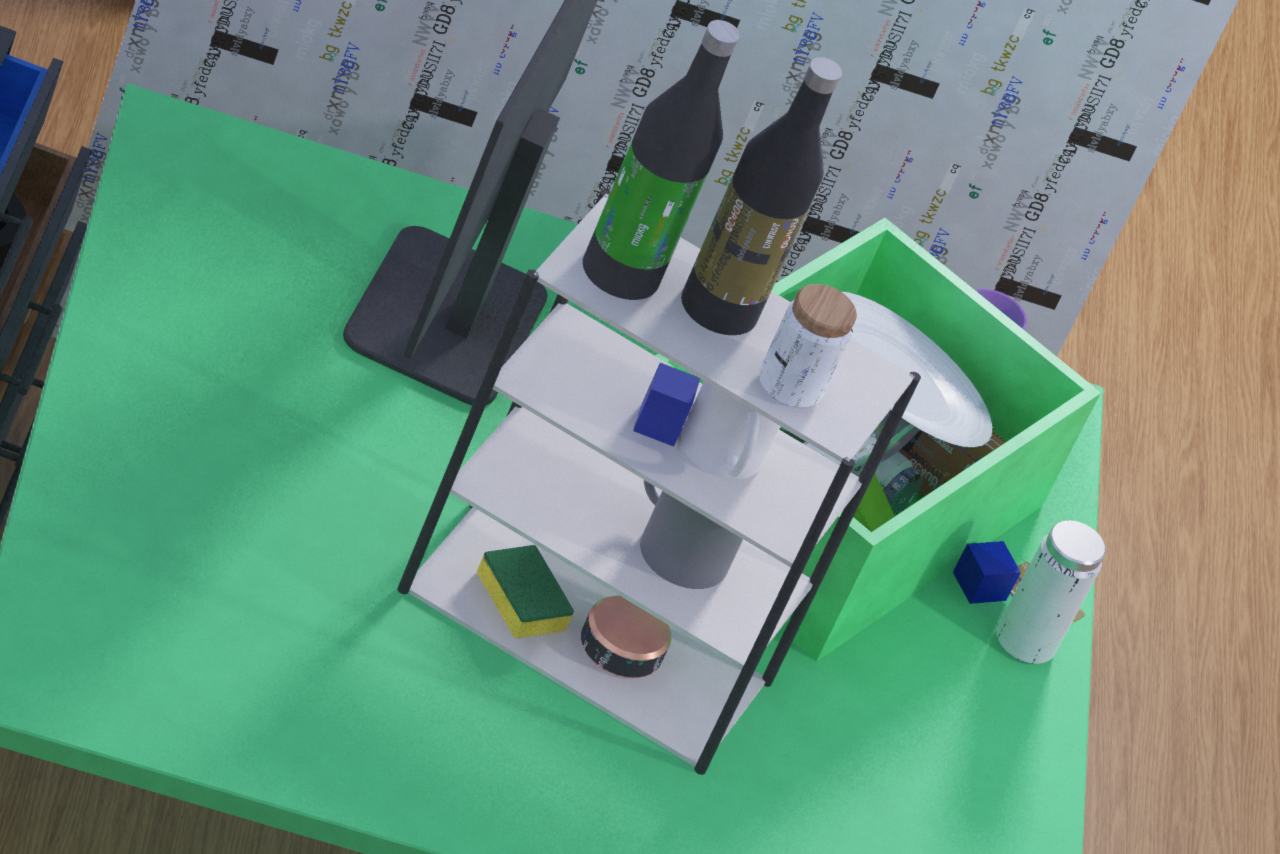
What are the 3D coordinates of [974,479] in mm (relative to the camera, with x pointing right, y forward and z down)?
(334, 5331, 52)

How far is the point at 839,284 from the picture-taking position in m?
5.563

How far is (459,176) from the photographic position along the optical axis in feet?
19.697

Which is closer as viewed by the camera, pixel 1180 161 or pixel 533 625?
pixel 533 625

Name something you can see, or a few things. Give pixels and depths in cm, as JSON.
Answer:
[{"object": "bottle", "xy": [761, 212], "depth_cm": 484.7}, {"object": "sponge", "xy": [525, 591], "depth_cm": 520.7}]

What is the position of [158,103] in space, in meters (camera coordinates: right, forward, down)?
(-0.506, 5.609, -0.340)

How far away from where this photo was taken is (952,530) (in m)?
5.390

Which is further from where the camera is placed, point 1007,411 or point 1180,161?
point 1180,161

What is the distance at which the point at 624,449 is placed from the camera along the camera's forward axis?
5.010m

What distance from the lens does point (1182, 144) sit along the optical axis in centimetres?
718.2

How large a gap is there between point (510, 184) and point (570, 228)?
0.335 m

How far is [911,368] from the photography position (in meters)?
5.481

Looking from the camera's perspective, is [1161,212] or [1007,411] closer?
[1007,411]

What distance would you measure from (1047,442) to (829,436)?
1.993ft

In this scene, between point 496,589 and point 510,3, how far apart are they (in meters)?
0.879

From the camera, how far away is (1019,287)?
6033 mm

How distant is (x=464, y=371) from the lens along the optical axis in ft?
17.866

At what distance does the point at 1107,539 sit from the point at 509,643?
1.535 meters
